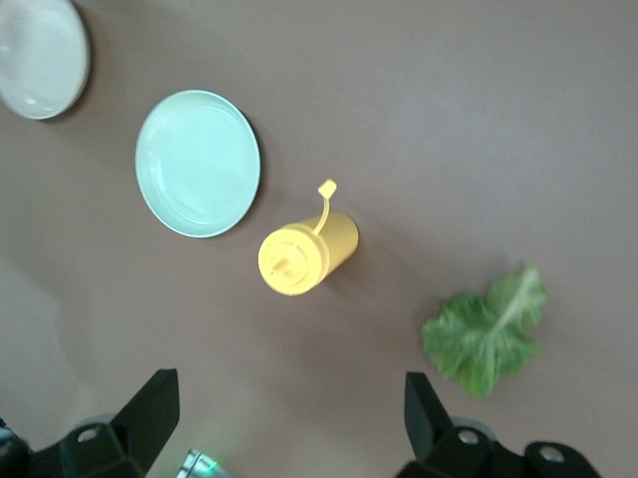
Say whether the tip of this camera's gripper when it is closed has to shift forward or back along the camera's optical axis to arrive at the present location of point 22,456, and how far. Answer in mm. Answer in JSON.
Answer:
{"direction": "back", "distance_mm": 63}

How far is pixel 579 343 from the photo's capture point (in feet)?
1.413

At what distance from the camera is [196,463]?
626 mm

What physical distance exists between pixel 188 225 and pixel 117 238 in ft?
0.512

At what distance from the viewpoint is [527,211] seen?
16.88 inches

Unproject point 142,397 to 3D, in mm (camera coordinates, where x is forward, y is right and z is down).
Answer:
(126, -59, 52)

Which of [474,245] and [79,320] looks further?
[79,320]

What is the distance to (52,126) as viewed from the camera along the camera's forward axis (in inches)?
24.84

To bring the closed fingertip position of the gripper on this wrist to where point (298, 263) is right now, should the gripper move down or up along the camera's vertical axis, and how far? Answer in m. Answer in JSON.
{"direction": "up", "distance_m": 0.040}

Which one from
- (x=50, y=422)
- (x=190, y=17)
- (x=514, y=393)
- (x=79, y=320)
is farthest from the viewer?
(x=50, y=422)

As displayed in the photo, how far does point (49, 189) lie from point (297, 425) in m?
0.567

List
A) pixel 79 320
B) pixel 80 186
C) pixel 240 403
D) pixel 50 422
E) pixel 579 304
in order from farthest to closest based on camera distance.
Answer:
1. pixel 50 422
2. pixel 79 320
3. pixel 80 186
4. pixel 240 403
5. pixel 579 304

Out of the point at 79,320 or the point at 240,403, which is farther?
the point at 79,320

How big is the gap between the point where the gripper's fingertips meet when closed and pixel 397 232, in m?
0.338

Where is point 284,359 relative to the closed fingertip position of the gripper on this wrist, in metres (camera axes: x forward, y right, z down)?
(0.389, -0.042, 0.111)

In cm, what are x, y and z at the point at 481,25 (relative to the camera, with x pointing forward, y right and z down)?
(41.8, 17.5, -23.6)

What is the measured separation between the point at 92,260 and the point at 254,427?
385mm

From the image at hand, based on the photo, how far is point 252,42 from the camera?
0.503m

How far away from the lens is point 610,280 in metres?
0.413

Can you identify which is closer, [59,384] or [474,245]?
[474,245]

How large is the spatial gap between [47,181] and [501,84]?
70.9 cm

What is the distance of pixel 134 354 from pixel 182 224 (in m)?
0.258

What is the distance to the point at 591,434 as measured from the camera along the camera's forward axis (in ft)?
1.442

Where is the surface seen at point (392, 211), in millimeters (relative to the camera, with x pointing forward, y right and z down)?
(476, 87, -36)

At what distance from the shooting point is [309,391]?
54.7cm

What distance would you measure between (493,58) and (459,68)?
3.7 cm

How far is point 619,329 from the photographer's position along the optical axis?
41.6cm
